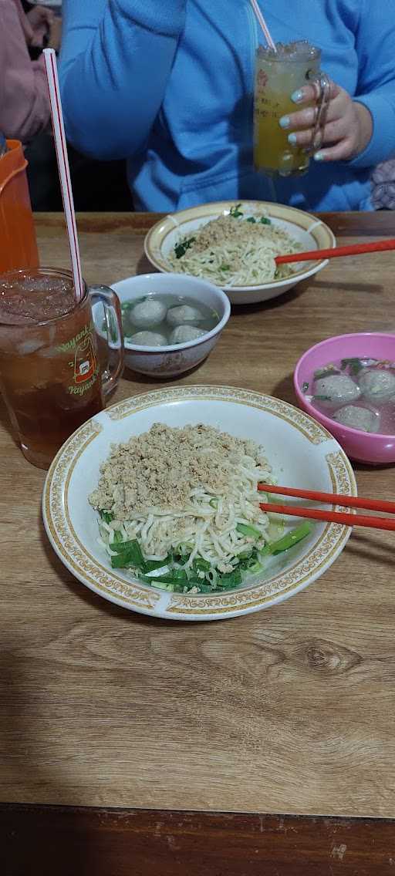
Taking depth into account, what's the distance between the red and white striped straw at (63,168) and the glass mug with handle at (280,103) in cm?
Looks like 41.6 cm.
the red and white striped straw at (63,168) or the glass mug with handle at (280,103) nearer to camera
The red and white striped straw is nearer.
Work out how far the point at (294,705) is from the point at (330,479). (in cm)
It's about 14.4 cm.
